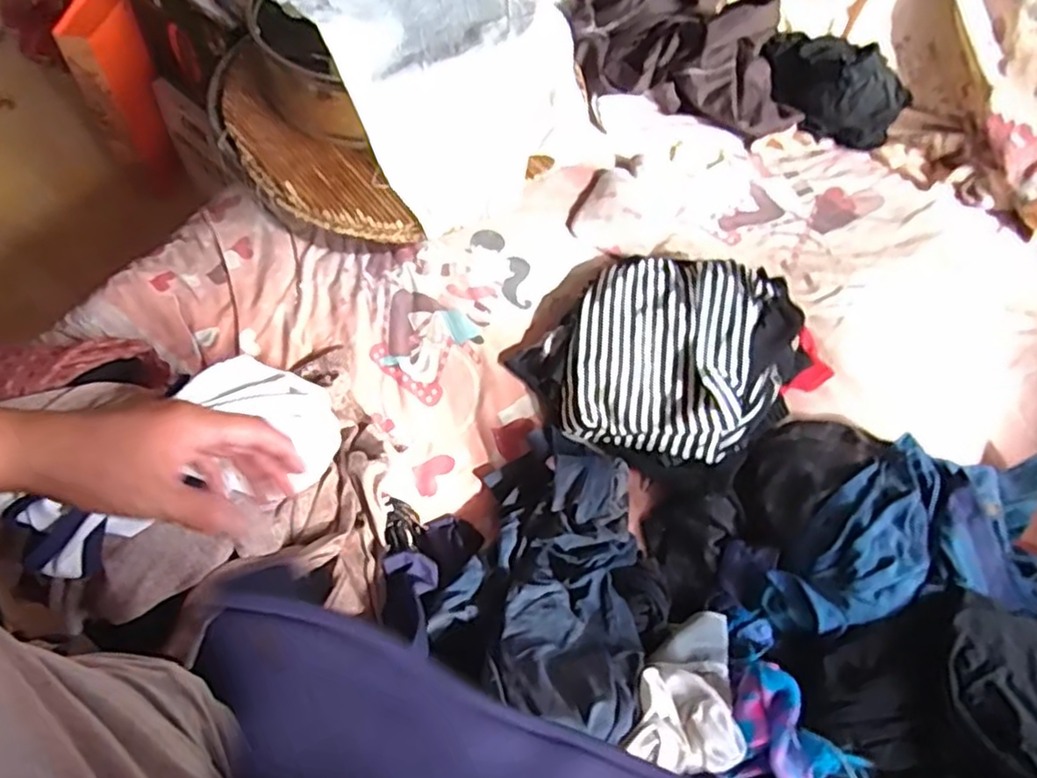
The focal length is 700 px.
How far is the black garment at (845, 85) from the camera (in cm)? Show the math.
Opposite edges: (771, 93), (910, 93)
Real size ≈ 24.0 cm
Size in pixels = 910 - 771 = 139 px
Distance from the camera = focal length * real size / size in pixels = 700 * 24.0 / 139 = 120.9 cm
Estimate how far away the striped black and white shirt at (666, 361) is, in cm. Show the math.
Opposite edges: (564, 361), (794, 361)
Real size ≈ 30.9 cm
Size in pixels = 794 - 564 = 230 px
Distance from the camera = focal length * real size / size in pixels = 700 * 30.9 / 230 = 94.0 cm
